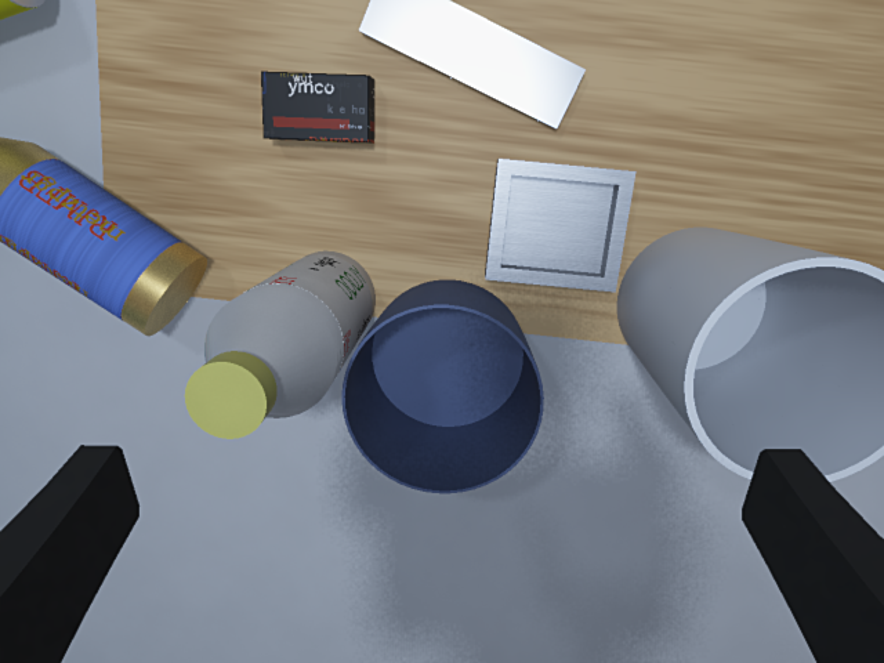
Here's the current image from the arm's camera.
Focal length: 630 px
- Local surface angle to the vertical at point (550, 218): 90°
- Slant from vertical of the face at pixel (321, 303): 0°
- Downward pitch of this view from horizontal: 74°
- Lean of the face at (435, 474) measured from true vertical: 1°
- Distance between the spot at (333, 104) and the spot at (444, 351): 16 cm
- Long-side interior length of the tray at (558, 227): 6 cm
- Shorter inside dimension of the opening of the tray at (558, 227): 5 cm
